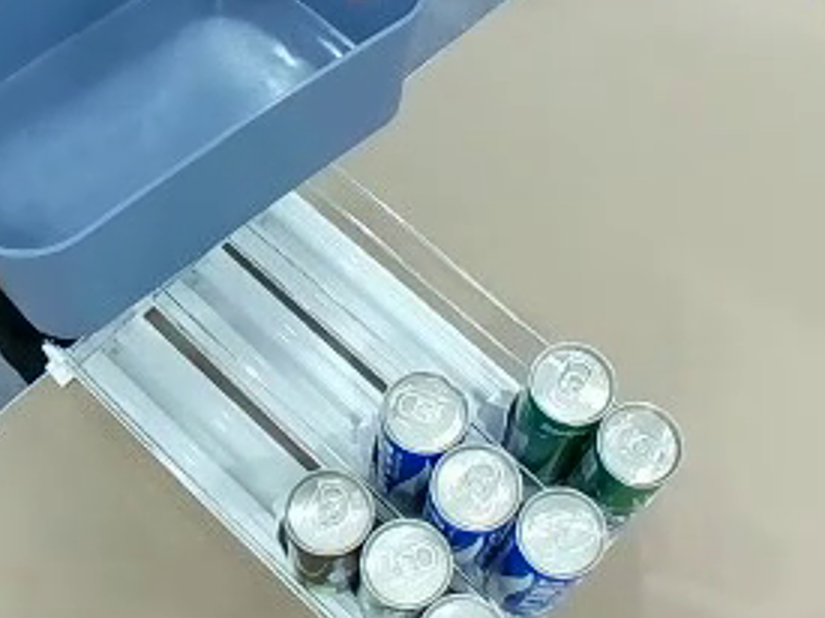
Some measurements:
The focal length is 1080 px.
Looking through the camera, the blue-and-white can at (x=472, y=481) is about 59.3 centimeters away.
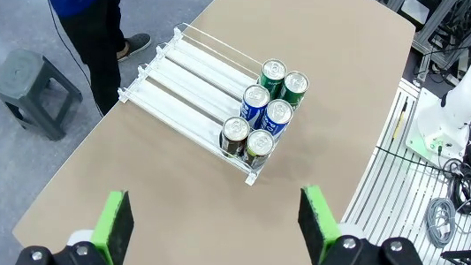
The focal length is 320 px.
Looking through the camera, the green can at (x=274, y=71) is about 64.7 centimeters away.
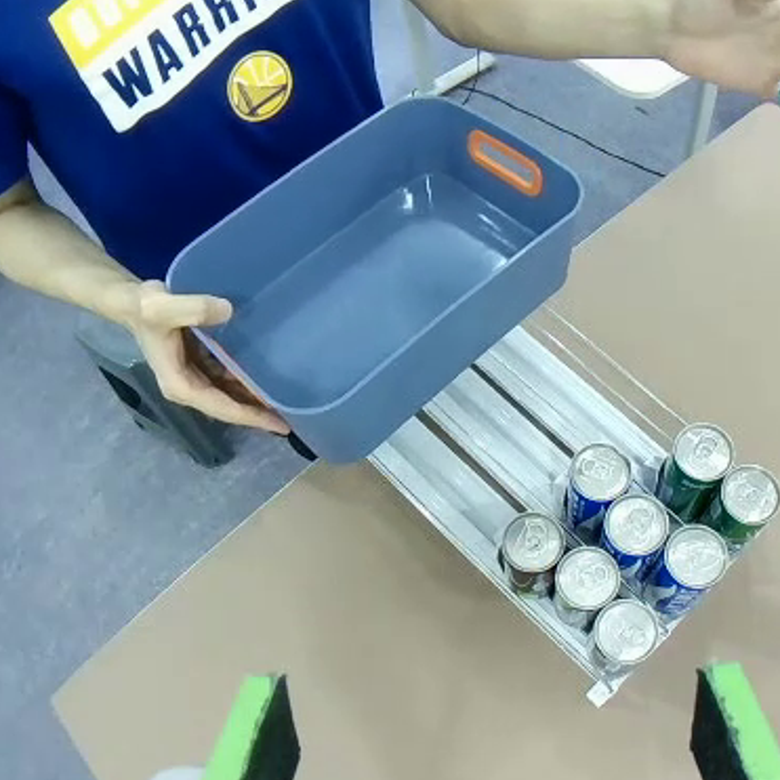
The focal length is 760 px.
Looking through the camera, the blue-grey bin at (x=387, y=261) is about 65.3 centimeters away.
